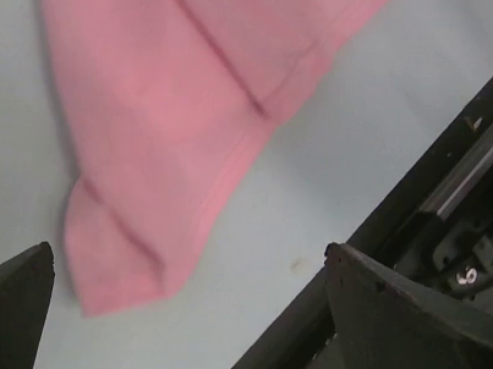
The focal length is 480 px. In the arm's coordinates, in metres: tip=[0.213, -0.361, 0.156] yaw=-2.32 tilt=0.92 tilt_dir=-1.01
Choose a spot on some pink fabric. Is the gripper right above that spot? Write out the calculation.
Pink fabric: pixel (201, 16)
Spot straight below the gripper: (112, 227)
Gap right in the image ≈ 0.054 m
Gap up in the image ≈ 0.130 m
Image right, in the arm's axes = (cos(yaw), sin(yaw)) = (cos(-2.32), sin(-2.32)) = (-0.681, -0.732)
Image up, in the arm's axes = (-sin(yaw), cos(yaw)) = (0.732, -0.681)
Move = gap right × image right + gap up × image up = 0.054 × (-0.681, -0.732) + 0.130 × (0.732, -0.681) = (0.058, -0.128) m
Goal = tip + move = (0.213, -0.361) + (0.058, -0.128) = (0.271, -0.489) m
Length of the move = √(0.058² + (-0.128)²) = 0.141 m
Lined up (within 0.02 m)? 0.141 ≥ 0.02, so no
